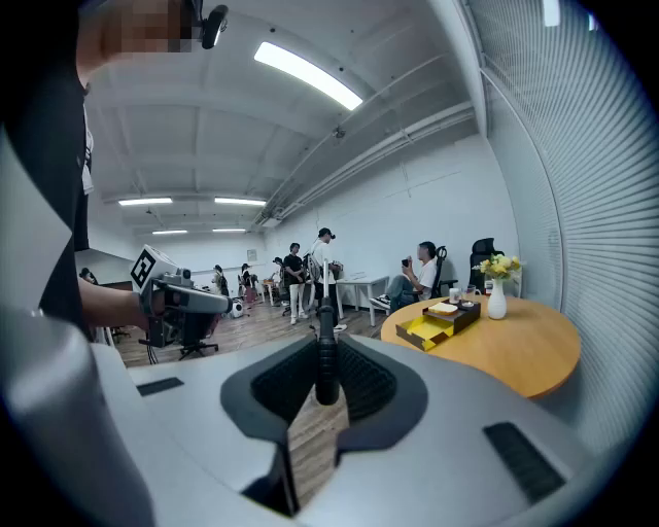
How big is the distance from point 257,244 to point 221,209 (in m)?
2.109

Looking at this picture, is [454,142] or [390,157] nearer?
[454,142]

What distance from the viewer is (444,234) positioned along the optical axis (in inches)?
75.85

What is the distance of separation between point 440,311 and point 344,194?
3.240 meters

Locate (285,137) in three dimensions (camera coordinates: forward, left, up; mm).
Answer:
(2621, 927, 2517)

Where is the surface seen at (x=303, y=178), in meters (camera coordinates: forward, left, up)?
(3.859, 0.746, 2.194)

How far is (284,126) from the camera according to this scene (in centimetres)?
225.6

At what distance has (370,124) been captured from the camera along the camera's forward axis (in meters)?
2.108

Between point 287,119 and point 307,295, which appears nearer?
point 287,119

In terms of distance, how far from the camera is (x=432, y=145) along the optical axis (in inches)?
72.96

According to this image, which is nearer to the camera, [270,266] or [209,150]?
[209,150]

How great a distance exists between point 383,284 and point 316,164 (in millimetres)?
3071

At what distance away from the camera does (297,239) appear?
503.3 centimetres

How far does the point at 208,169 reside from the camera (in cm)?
277.7

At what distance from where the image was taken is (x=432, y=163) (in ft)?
6.276

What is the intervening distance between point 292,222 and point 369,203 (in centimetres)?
308.7

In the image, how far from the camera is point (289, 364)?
70 mm

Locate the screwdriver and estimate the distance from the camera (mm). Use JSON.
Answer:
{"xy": [326, 362], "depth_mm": 99}
